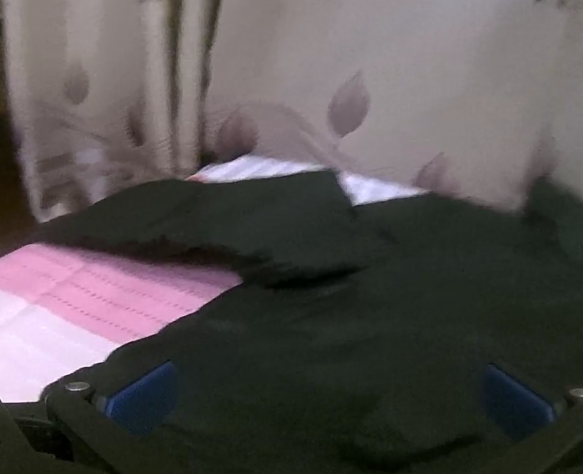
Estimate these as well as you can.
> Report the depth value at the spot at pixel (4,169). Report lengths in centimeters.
71.8
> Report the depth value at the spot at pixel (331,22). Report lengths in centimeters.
54.0
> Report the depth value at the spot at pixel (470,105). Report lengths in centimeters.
51.4
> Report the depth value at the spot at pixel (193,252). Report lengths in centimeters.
34.5
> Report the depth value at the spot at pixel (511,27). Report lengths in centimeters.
45.3
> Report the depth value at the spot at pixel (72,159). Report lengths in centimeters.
78.8
